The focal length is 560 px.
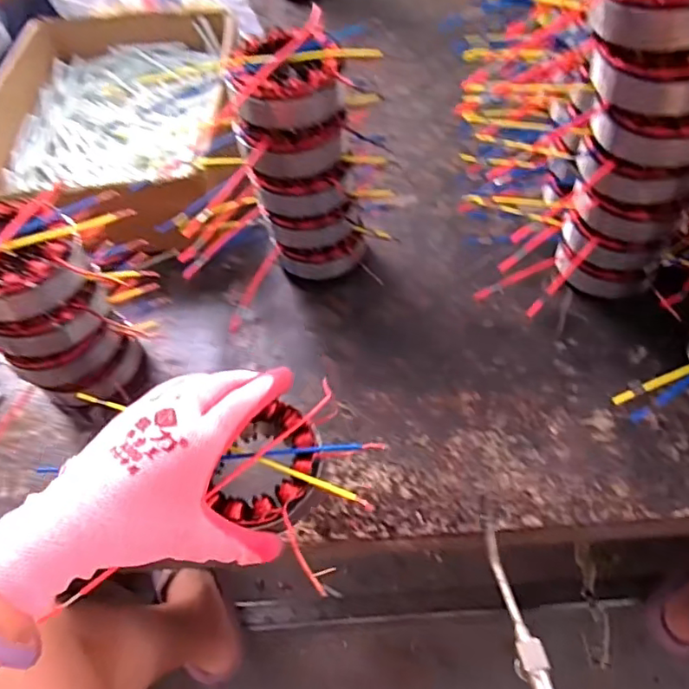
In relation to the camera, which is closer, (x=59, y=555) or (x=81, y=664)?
(x=59, y=555)

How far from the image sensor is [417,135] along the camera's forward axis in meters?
0.664

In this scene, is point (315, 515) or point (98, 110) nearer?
point (315, 515)

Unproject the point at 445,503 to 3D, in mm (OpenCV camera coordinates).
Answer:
(75, 117, 408)

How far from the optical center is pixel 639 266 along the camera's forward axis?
46.4cm

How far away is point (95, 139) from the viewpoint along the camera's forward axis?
619 millimetres

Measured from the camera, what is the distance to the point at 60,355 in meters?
0.423

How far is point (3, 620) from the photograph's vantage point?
261 millimetres

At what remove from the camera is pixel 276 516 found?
33.3cm

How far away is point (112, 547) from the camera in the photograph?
0.932ft

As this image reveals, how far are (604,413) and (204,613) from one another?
0.529m

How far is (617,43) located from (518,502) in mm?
300

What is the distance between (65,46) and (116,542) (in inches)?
25.80

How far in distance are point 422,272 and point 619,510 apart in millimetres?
266

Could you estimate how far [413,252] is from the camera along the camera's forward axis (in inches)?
21.73

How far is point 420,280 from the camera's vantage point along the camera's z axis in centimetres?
53.1

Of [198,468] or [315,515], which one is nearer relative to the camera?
[198,468]

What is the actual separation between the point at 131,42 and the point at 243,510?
650 millimetres

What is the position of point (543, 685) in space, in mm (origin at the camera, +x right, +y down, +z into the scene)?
(99, 170, 271)

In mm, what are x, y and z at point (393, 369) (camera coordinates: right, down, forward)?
(43, 22, 482)

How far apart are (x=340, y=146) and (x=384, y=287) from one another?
13.3 centimetres

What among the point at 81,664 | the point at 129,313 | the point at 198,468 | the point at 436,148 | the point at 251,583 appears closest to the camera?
the point at 198,468

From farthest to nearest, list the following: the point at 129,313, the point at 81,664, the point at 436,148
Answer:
1. the point at 436,148
2. the point at 129,313
3. the point at 81,664
